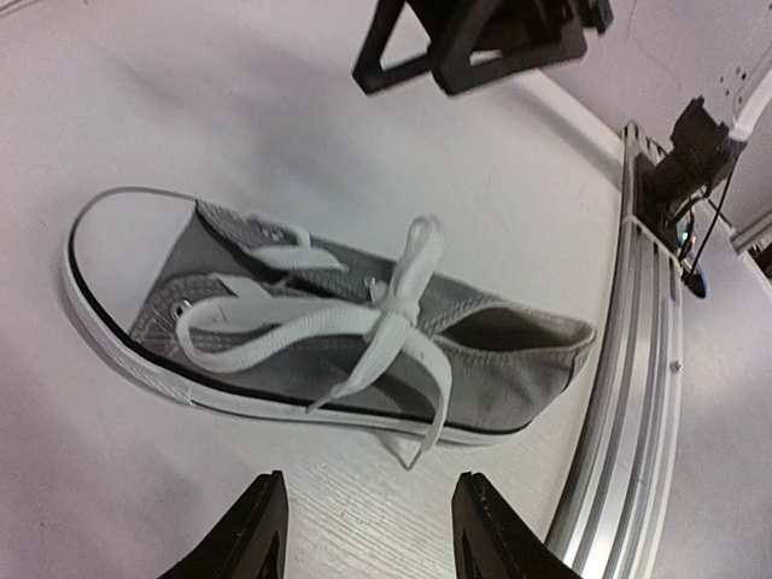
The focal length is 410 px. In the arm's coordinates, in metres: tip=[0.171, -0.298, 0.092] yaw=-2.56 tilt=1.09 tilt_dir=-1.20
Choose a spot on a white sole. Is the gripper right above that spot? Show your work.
White sole: at (167, 382)
Spot straight below the gripper: (303, 505)
Error right in the image: about -0.065 m
Error up in the image: about 0.041 m
Image right, in the arm's axes = (cos(yaw), sin(yaw)) = (cos(-2.56), sin(-2.56)) = (-0.836, -0.549)
Image up, in the arm's axes = (-sin(yaw), cos(yaw)) = (0.549, -0.836)
Move = error right * image right + error up * image up = -0.065 * (-0.836, -0.549) + 0.041 * (0.549, -0.836) = (0.077, 0.001) m
Goal = tip + move = (0.171, -0.298) + (0.077, 0.001) = (0.248, -0.297) m
Distance to move = sqrt(0.077^2 + 0.001^2) = 0.077 m
Lined up (within 0.02 m)? 0.077 >= 0.02, so no
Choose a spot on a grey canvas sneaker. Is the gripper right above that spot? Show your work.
Grey canvas sneaker: at (237, 314)
Spot straight below the gripper: (303, 505)
Error right in the image: about -0.041 m
Error up in the image: about 0.065 m
Image right, in the arm's axes = (cos(yaw), sin(yaw)) = (cos(-2.56), sin(-2.56)) = (-0.836, -0.549)
Image up, in the arm's axes = (-sin(yaw), cos(yaw)) = (0.549, -0.836)
Move = error right * image right + error up * image up = -0.041 * (-0.836, -0.549) + 0.065 * (0.549, -0.836) = (0.070, -0.032) m
Goal = tip + move = (0.171, -0.298) + (0.070, -0.032) = (0.241, -0.330) m
Distance to move = sqrt(0.070^2 + (-0.032)^2) = 0.077 m
Lined up (within 0.02 m)? 0.077 >= 0.02, so no
